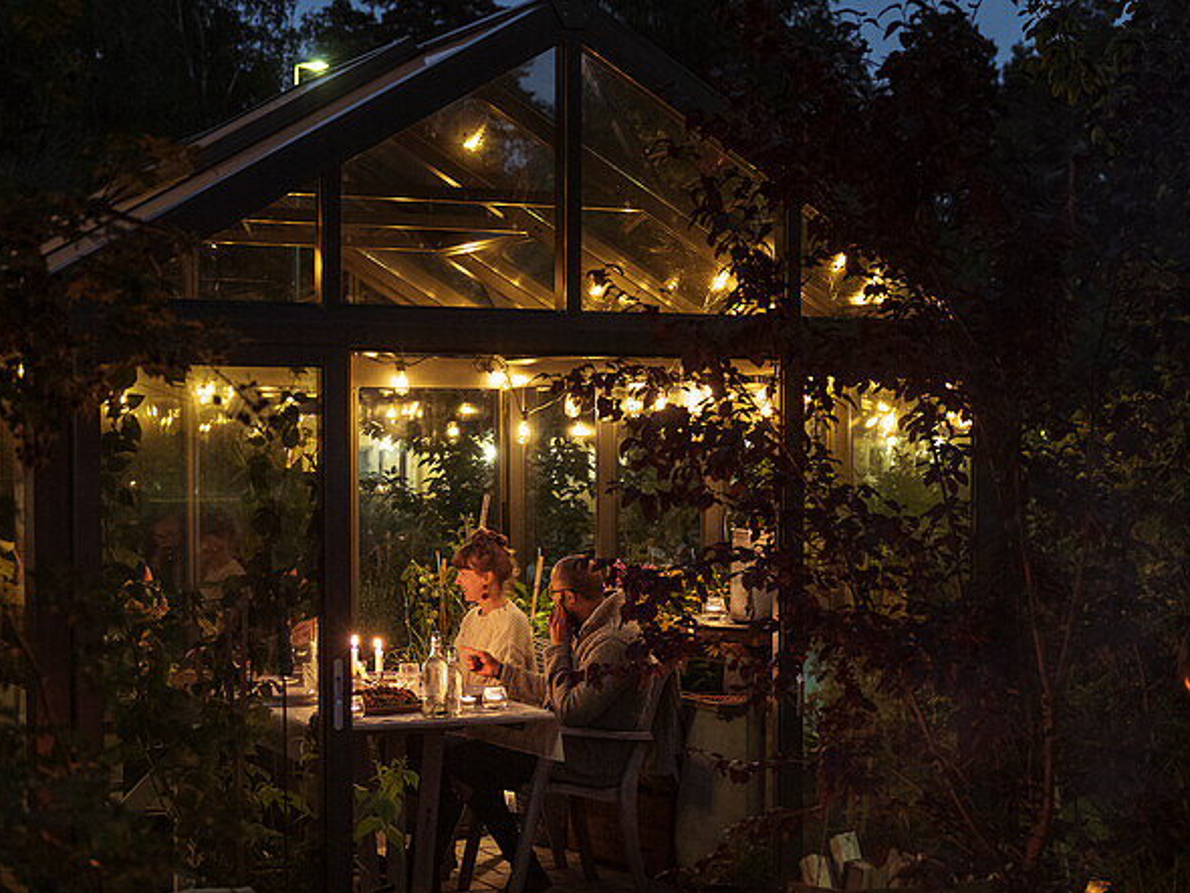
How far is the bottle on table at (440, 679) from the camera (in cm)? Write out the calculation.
Edges: (435, 634), (434, 716)
Actual size ≈ 32.2 cm
Apparent size = sqrt((435 - 434)^2 + (716 - 634)^2) = 82 px
Focal length ≈ 1960 px
Depth = focal length * actual size / apparent size = 1960 * 32.2 / 82 = 769.7 cm
